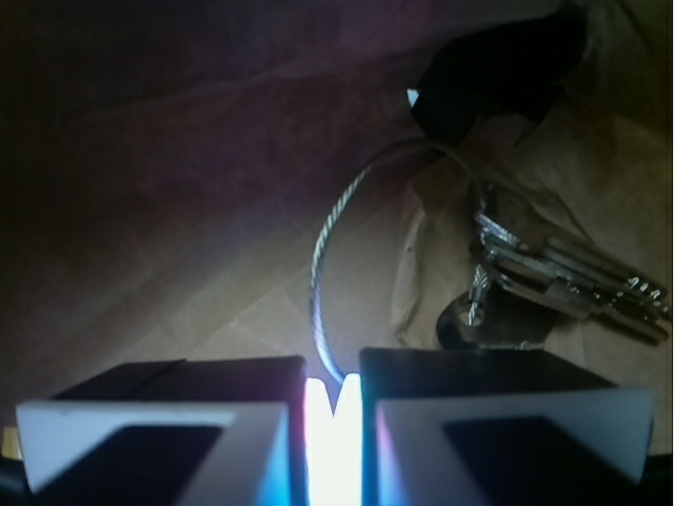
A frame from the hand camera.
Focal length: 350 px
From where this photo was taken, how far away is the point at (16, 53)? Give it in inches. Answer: 1.8 in or so.
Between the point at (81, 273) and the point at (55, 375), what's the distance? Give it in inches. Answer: It comes to 1.0 in.
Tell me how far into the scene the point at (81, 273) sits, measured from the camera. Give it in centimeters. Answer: It's 7.9 cm away.
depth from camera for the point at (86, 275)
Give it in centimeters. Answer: The point at (86, 275) sits about 8.0 cm away.
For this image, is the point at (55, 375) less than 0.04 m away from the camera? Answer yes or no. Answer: No.
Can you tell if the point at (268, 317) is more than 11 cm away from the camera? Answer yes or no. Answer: No.
